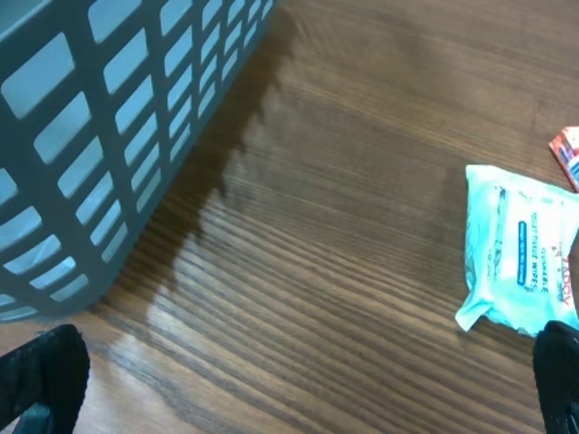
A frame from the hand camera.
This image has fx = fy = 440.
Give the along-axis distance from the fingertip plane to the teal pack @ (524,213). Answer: Close to 174 millimetres.
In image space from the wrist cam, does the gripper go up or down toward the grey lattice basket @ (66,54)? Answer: Up in the wrist-cam view.
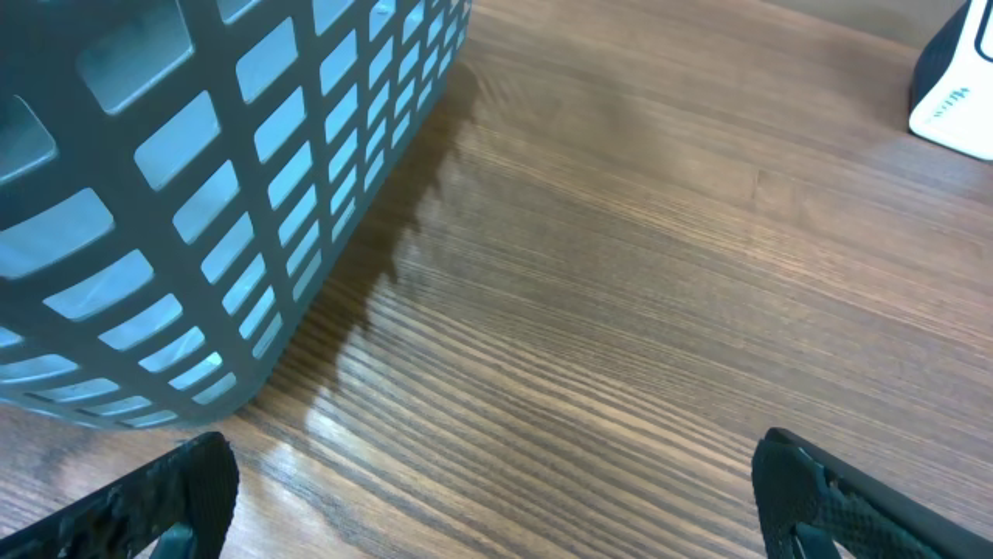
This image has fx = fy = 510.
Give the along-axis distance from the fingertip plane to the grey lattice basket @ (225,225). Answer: Close to 70 millimetres.
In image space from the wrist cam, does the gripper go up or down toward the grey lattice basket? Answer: Up in the wrist-cam view.
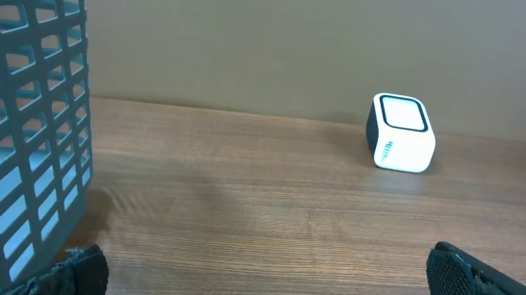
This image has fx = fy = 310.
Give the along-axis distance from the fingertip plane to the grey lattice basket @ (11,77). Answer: Close to 106 millimetres.
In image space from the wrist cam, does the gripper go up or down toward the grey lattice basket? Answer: Up in the wrist-cam view.
